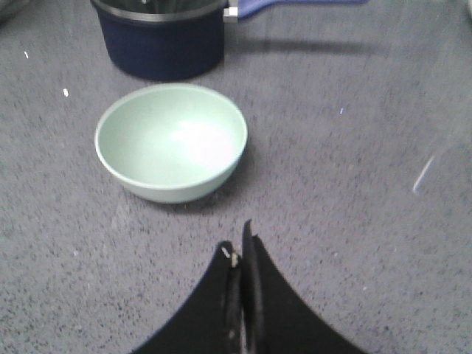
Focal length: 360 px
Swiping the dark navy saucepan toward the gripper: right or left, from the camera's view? right
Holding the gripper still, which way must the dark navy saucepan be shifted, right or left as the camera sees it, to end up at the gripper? right
